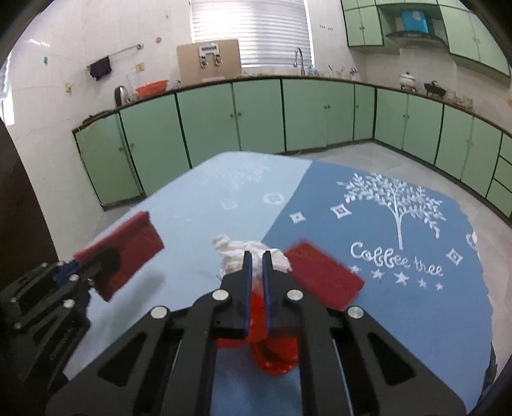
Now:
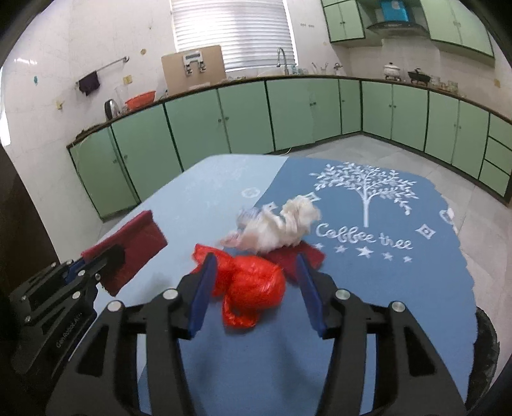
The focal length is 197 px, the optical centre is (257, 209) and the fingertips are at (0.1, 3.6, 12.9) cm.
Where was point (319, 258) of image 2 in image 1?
[357, 284]
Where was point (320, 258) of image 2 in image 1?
[359, 285]
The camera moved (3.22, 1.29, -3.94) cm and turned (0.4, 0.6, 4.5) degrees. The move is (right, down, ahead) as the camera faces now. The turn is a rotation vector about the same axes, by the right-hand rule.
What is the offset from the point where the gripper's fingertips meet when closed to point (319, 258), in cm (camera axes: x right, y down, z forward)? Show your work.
Match in image 1: (357, 284)
Lens distortion: too large to triangulate
Estimated depth ≈ 19.2 cm
Right of the camera ≈ 6.4 cm
Down from the camera ≈ 5.1 cm
Offset = (right, down, depth) − fingertips = (6.4, 5.1, 19.2) − (0.1, 3.6, 12.9) = (6.3, 1.5, 6.3) cm
Would closing now pinch that exact spot? no
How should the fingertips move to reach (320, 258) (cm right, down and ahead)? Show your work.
Match in image 1: (359, 285)
Lens distortion: too large to triangulate
Estimated depth ≈ 19.2 cm
Right of the camera ≈ 6.6 cm
Down from the camera ≈ 5.1 cm
Offset = (right, down, depth) − fingertips = (6.6, 5.1, 19.2) − (0.1, 3.6, 12.9) = (6.5, 1.5, 6.3) cm
Would closing now pinch that exact spot? no
